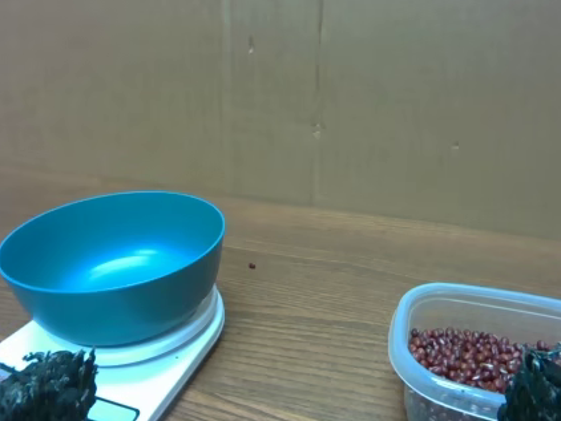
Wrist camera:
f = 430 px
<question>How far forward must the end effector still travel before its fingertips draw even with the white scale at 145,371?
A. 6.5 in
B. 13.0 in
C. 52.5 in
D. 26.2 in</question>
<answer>A</answer>
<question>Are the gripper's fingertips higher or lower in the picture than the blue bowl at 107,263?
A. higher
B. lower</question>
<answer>B</answer>
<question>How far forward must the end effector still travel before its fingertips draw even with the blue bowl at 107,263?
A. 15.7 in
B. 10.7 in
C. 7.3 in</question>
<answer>B</answer>
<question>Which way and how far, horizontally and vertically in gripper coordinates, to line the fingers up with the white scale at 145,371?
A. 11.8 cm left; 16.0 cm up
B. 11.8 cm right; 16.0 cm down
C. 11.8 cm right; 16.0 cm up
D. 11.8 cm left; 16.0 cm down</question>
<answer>D</answer>
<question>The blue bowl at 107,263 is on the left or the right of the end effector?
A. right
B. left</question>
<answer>B</answer>
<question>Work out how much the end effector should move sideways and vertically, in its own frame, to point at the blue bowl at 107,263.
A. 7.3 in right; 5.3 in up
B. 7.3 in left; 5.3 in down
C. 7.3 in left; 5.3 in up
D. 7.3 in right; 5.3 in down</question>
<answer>B</answer>
